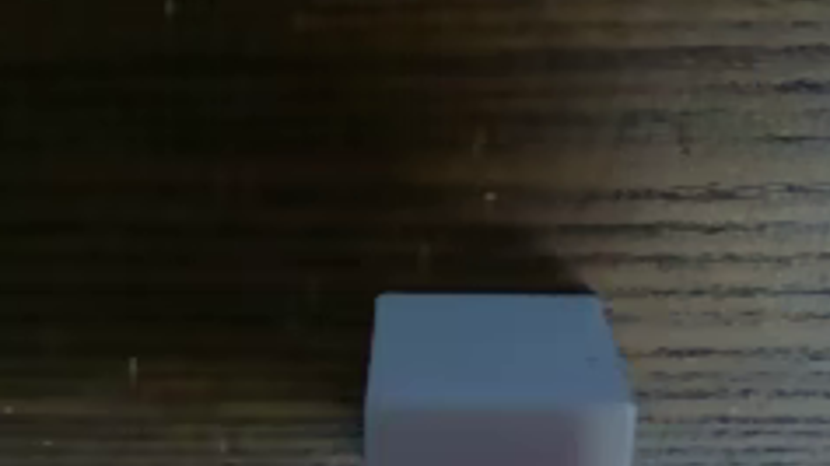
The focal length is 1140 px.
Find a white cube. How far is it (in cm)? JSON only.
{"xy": [495, 408], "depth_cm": 10.7}
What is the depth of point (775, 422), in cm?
13.9
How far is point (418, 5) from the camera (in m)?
0.121
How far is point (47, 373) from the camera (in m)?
0.133
